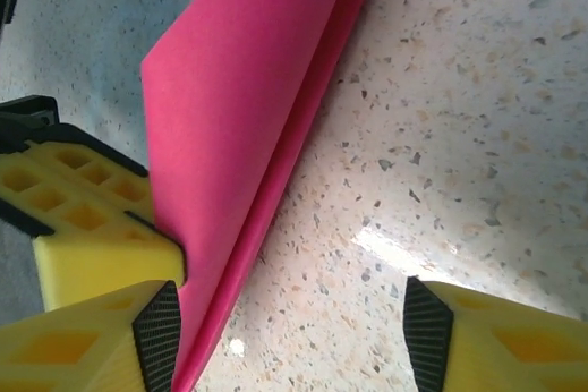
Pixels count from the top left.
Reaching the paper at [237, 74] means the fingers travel 0.5 inches left, 1.5 inches up and 1.4 inches forward.
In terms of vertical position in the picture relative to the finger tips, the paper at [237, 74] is further up.
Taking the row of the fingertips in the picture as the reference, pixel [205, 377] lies below it.
